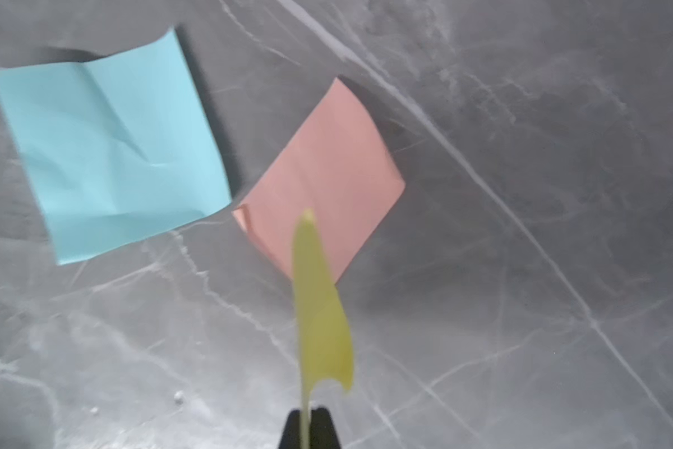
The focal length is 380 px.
Wider than 18 centimetres? I mean the blue page located at (107,122). Write 1 for yes and 0 for no.
Answer:
0
